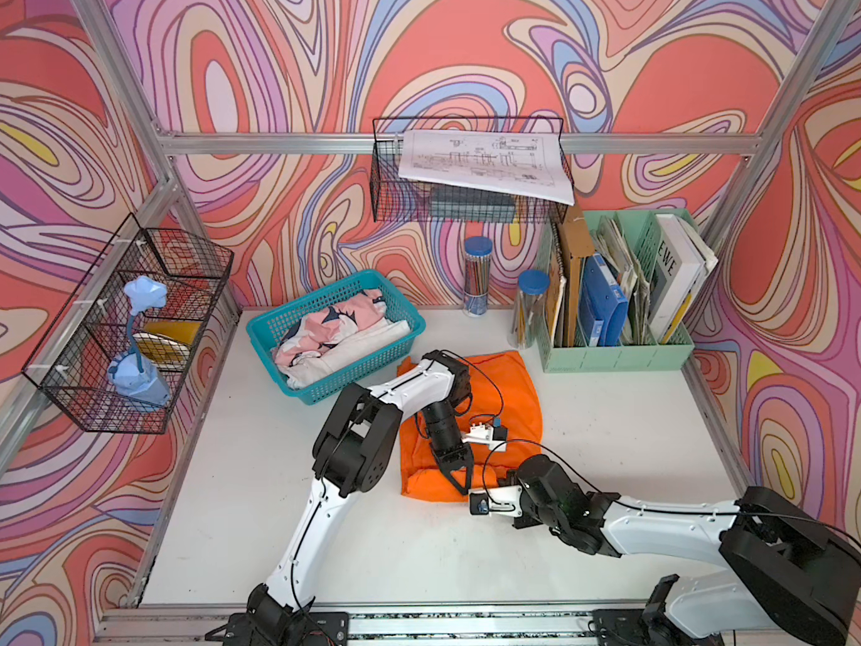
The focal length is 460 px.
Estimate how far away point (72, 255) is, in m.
0.714
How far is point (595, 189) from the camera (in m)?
1.017
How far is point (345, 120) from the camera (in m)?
0.903
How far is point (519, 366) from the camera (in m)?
1.065
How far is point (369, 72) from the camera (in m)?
0.839
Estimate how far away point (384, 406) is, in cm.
63.5
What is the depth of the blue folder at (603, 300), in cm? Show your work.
Real size ≈ 20.3 cm
Endpoints: (603, 254), (603, 347)
Apparent size = 347 - 254 = 93 px
Depth = focal length × real size / apparent size = 460 × 20.3 / 93 = 100.4 cm
